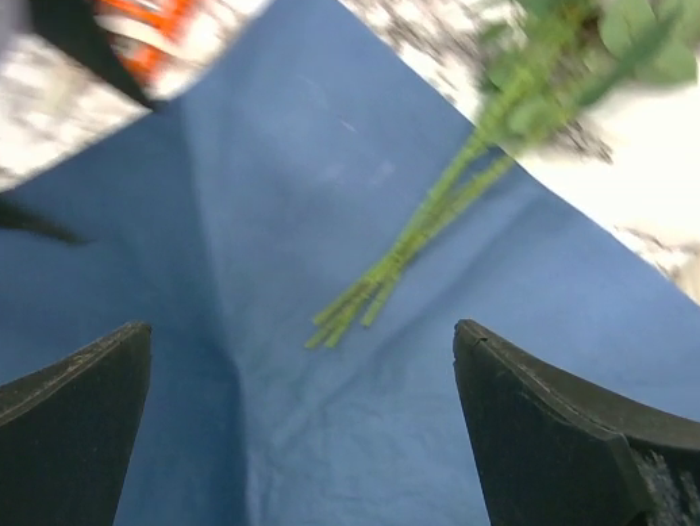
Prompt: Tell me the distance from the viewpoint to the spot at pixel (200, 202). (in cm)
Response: 46.0

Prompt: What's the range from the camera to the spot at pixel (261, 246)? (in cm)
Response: 44.0

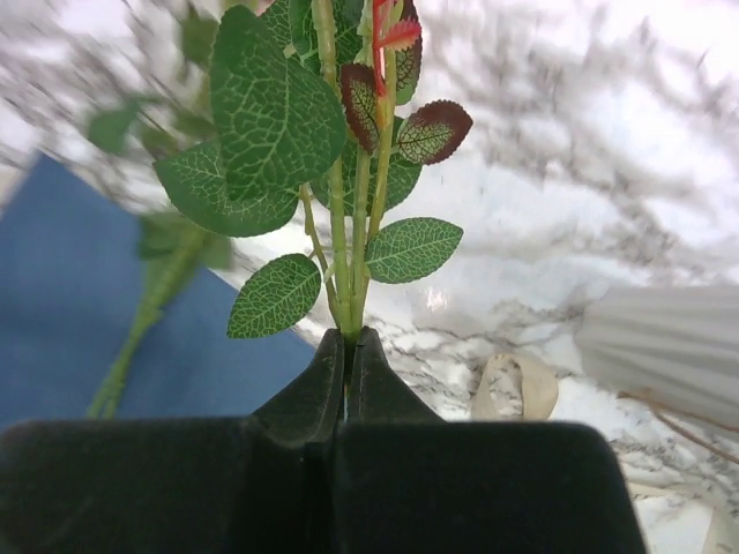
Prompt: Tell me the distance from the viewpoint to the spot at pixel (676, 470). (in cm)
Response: 34.1

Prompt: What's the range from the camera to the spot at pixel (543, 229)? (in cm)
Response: 34.0

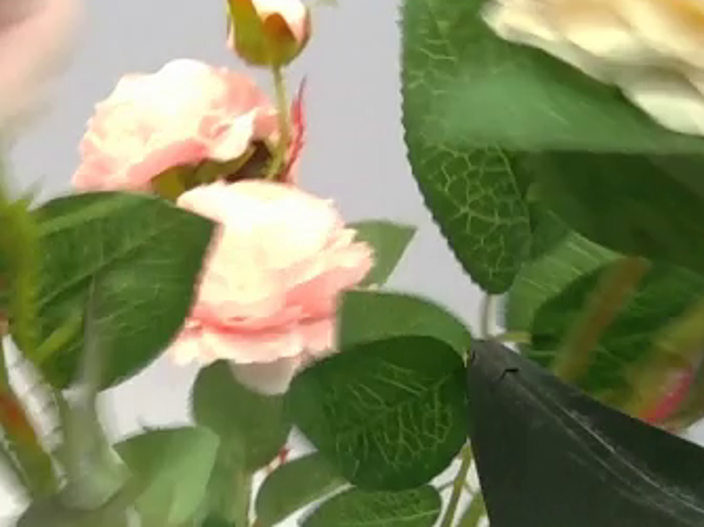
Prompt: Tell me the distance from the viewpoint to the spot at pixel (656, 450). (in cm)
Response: 9.6

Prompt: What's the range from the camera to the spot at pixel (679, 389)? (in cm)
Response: 13.0

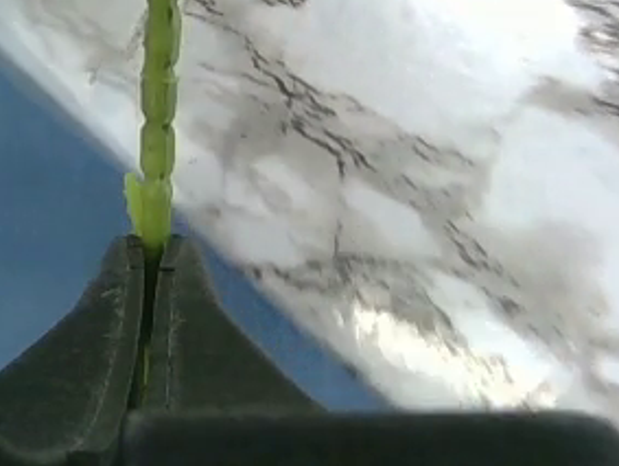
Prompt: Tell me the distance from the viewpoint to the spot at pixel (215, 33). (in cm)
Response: 16.2

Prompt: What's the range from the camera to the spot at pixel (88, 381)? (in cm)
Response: 8.4

